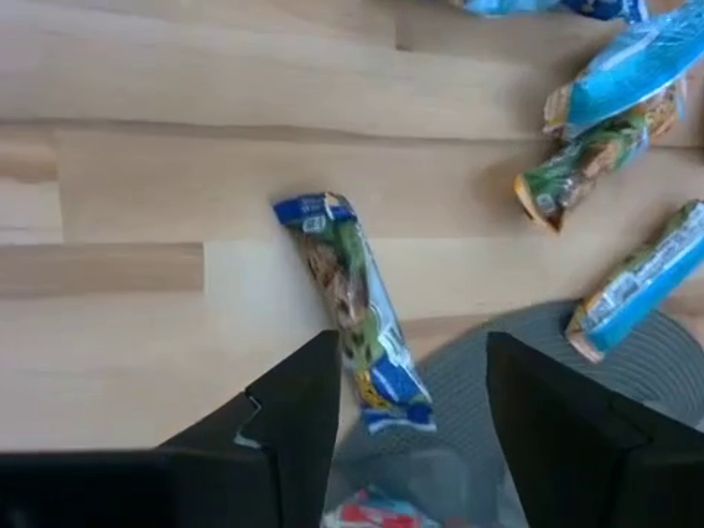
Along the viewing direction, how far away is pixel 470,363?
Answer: 269 mm.
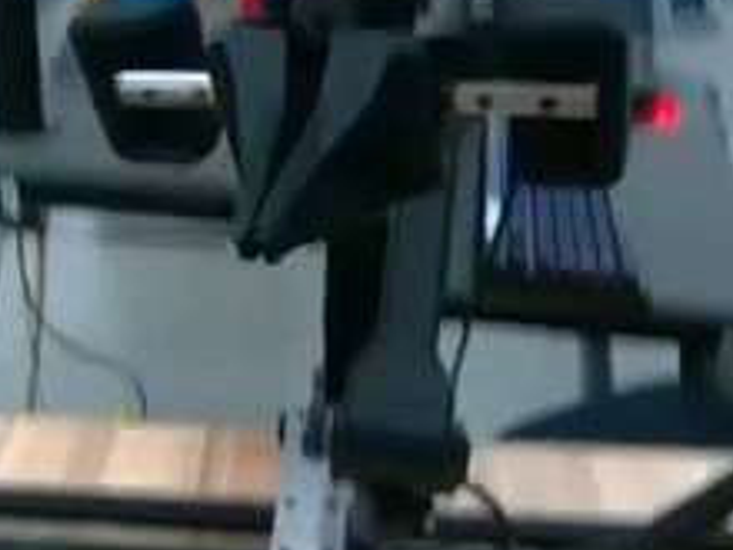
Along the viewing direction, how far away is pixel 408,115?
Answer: 344 mm.
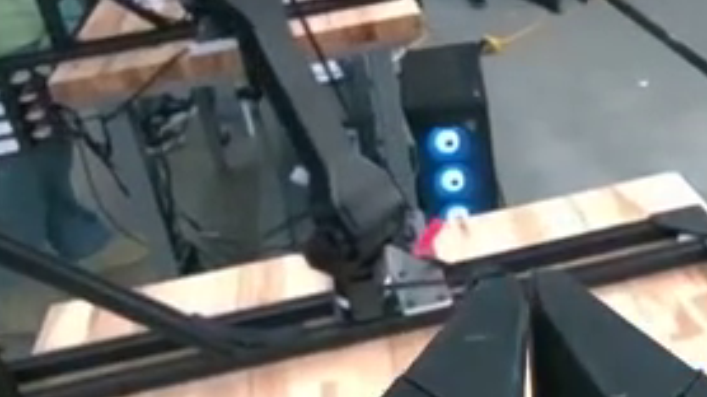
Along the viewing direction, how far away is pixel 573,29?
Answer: 3932 mm.
